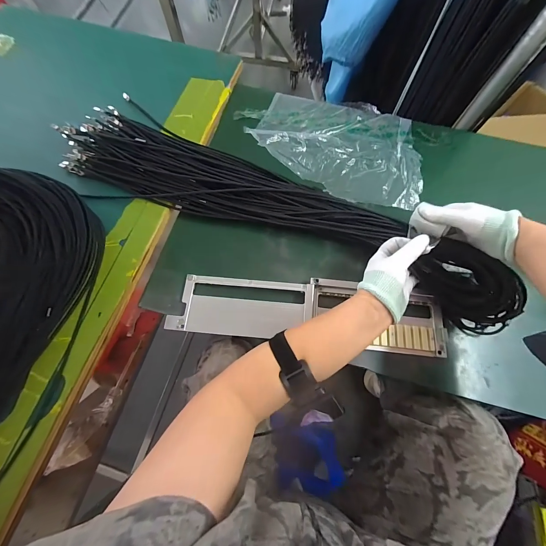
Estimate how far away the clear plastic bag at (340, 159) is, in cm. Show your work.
Edges: (244, 131), (421, 158)
True size ≈ 34.3 cm
Size in the image = √((421 − 244)² + (158 − 131)²) = 179 px
Focal length ≈ 260 px
Depth = focal length × true size ÷ size in the image = 260 × 34.3 ÷ 179 = 49.8 cm
